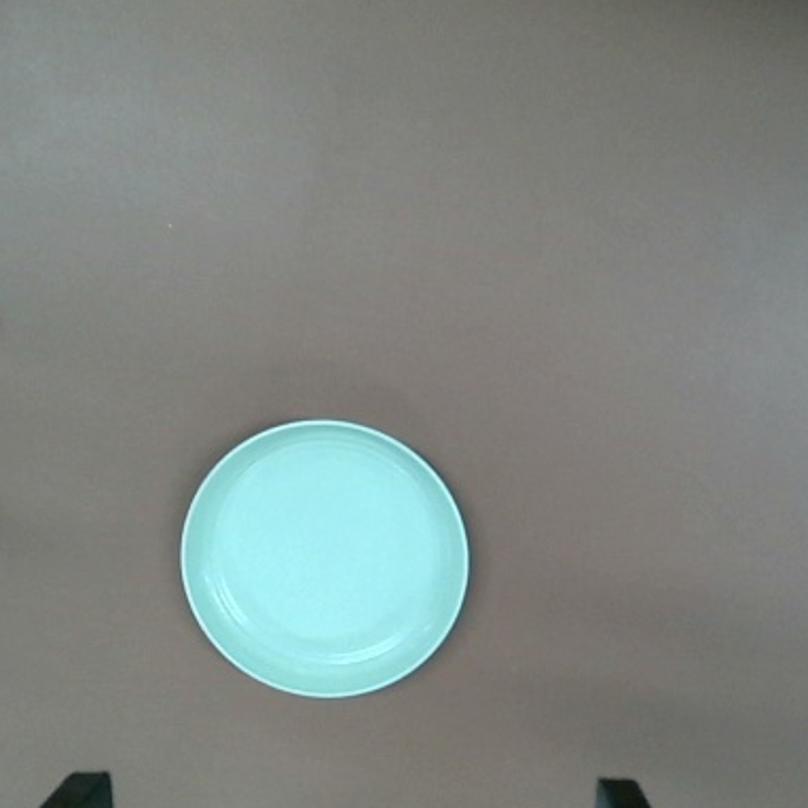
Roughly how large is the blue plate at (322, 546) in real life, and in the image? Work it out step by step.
Actual size ≈ 19.9 cm
Opposite edges: (182, 559), (468, 559)
Apparent size = 468 - 182 = 286 px
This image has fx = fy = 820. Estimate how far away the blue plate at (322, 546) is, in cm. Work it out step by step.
Distance from the camera = focal length · actual size / apparent size = 820 · 19.9 / 286 = 57.1 cm
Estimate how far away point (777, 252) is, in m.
0.544
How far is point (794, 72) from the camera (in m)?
0.521
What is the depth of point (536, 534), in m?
0.584
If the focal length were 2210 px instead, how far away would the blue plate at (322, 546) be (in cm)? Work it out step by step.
Distance from the camera = focal length · actual size / apparent size = 2210 · 19.9 / 286 = 153.8 cm
